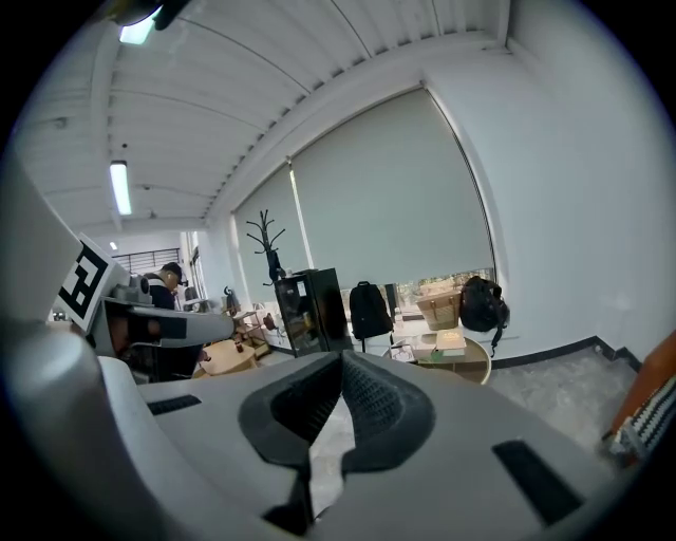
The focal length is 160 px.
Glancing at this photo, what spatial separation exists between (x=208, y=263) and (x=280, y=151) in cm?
327.0

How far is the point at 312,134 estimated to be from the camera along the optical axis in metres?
1.592

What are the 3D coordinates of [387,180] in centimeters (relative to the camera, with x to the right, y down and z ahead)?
(44.5, -87.4, 135.1)

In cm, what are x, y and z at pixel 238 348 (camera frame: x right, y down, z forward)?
(-107.2, 79.4, 143.1)

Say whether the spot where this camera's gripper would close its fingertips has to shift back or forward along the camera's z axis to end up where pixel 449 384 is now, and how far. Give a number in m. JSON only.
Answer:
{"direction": "back", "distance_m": 0.050}

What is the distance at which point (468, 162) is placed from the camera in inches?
37.90

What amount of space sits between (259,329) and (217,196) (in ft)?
9.195

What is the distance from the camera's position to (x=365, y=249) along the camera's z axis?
1559 mm

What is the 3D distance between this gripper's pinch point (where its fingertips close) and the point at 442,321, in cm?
134.0

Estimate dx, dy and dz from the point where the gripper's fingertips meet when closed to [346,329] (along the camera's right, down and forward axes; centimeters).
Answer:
(7.6, 49.4, 139.8)

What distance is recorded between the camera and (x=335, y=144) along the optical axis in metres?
1.554

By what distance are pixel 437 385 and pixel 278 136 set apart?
254.9 cm

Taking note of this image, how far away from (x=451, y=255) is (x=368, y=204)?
89.3 centimetres

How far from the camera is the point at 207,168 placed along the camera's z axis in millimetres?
1861

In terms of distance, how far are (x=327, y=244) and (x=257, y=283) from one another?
1.624 metres

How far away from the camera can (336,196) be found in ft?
5.396

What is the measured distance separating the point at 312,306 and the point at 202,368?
1327mm

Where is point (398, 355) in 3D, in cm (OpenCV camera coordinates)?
(36.1, 50.8, 88.7)

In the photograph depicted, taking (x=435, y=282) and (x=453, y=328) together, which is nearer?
(x=453, y=328)

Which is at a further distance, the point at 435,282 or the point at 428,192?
the point at 435,282

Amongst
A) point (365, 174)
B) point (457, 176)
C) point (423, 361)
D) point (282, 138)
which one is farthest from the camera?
point (282, 138)

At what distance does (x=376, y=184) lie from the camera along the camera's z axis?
1407 millimetres

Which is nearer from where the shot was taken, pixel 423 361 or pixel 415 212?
pixel 423 361

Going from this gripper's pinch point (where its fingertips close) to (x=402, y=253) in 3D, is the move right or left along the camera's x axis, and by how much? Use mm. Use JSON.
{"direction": "right", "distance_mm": 577}

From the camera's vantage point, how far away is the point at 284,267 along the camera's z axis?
2.184 metres

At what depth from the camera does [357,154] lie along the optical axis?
4.755 feet

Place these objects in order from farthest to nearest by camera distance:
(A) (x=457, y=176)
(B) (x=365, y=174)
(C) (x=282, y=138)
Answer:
(C) (x=282, y=138), (B) (x=365, y=174), (A) (x=457, y=176)
